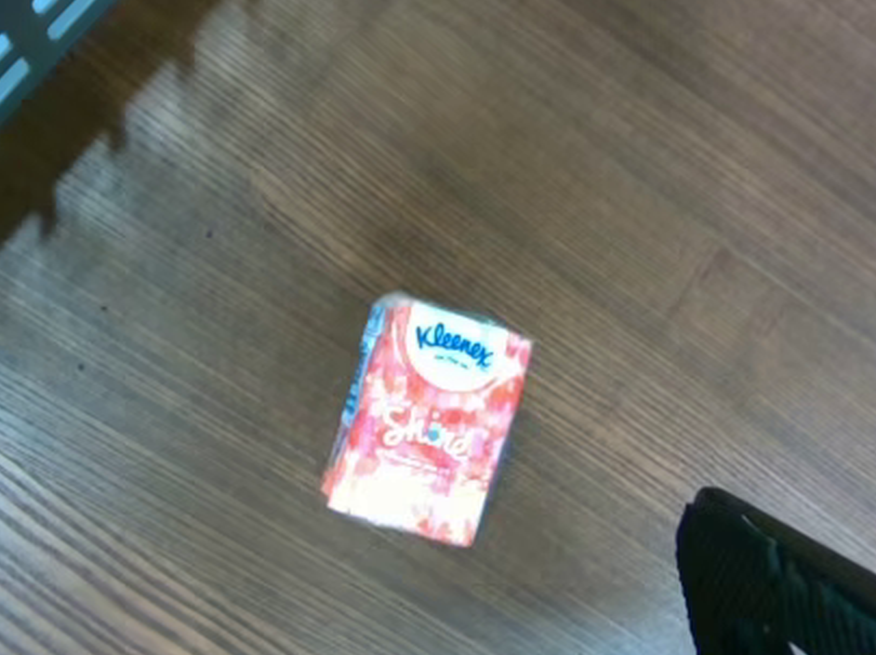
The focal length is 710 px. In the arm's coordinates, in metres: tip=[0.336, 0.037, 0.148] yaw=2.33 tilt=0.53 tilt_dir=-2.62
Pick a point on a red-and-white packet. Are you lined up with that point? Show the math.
Red-and-white packet: pixel (446, 359)
Where the gripper would land: (271, 398)
Error right in the image ≈ 0.057 m
Error up in the image ≈ 0.015 m
Image right, in the arm's axes = (cos(yaw), sin(yaw)) = (cos(2.33), sin(2.33)) = (-0.688, 0.725)
Image up, in the arm's axes = (-sin(yaw), cos(yaw)) = (-0.725, -0.688)
Move = error right × image right + error up × image up = 0.057 × (-0.688, 0.725) + 0.015 × (-0.725, -0.688) = (-0.050, 0.031) m
New position = tip + move = (0.336, 0.037) + (-0.050, 0.031) = (0.286, 0.068) m
Length of the move = √((-0.050)² + 0.031²) = 0.059 m
Lined up (within 0.02 m)? 0.059 ≥ 0.02, so no
